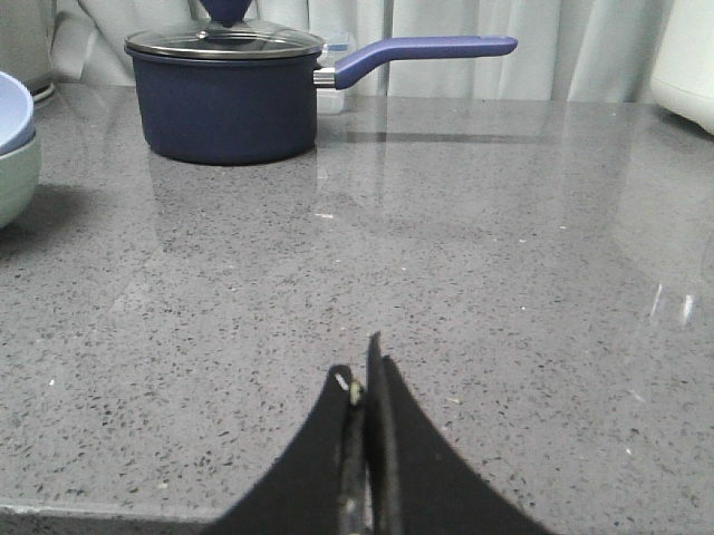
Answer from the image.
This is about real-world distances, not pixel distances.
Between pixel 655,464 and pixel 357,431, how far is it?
15.2 centimeters
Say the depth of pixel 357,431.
9.0 centimeters
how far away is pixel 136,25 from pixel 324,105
27.5 centimeters
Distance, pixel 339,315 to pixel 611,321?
13.3 centimeters
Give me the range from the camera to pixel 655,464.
19.2 centimeters
